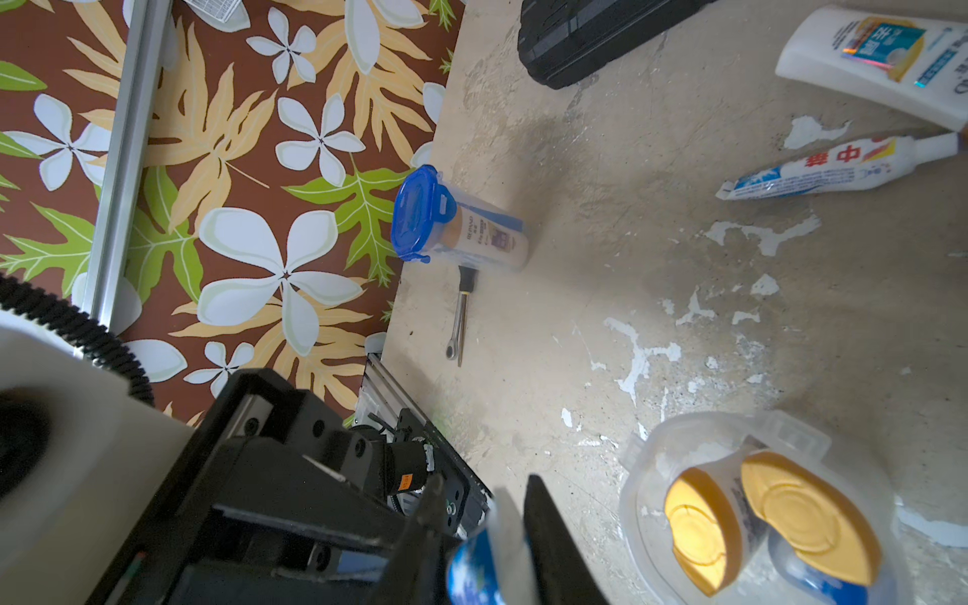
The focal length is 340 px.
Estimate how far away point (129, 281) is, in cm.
49.3
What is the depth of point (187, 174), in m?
0.505
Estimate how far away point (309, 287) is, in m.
0.642
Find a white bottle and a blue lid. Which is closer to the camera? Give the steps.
White bottle: at (825, 57), depth ≈ 20.3 cm
Blue lid: at (425, 204), depth ≈ 31.8 cm
Compare the depths: 20.3 < 31.8
Answer: white bottle
